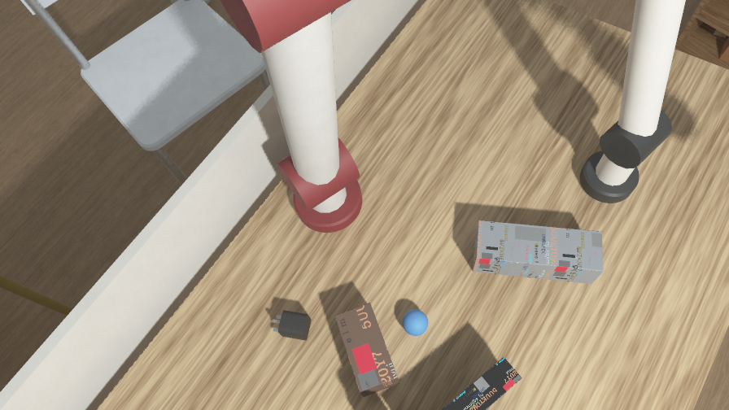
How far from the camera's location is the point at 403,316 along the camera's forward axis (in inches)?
36.33

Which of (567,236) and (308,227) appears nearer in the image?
(567,236)

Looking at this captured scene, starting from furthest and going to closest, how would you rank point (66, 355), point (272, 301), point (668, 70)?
point (272, 301), point (66, 355), point (668, 70)

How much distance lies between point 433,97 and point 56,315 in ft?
4.81

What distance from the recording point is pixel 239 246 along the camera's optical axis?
1040 mm

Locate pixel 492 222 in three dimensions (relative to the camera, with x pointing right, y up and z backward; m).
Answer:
(0.220, -0.030, -0.938)

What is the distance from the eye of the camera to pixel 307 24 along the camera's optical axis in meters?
0.48

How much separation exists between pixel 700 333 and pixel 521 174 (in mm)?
399

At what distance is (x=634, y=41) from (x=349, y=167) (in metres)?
0.46

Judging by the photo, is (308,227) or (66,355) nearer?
(66,355)

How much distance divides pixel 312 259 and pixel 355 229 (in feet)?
0.32

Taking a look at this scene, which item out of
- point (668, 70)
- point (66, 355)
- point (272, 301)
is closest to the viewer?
point (668, 70)

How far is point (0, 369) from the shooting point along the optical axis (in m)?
1.75

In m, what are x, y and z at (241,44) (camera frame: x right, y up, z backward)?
(-0.370, 0.482, -1.640)

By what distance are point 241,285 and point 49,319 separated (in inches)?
45.95

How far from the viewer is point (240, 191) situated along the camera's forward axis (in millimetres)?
1048

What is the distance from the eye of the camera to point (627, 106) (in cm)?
81.9

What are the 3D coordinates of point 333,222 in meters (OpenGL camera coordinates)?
(-0.056, -0.032, -1.005)

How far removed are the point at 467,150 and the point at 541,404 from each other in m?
0.48

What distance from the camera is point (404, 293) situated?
0.97m

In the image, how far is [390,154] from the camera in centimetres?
109.8

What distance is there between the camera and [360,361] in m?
0.86

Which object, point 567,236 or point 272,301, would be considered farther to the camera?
point 272,301
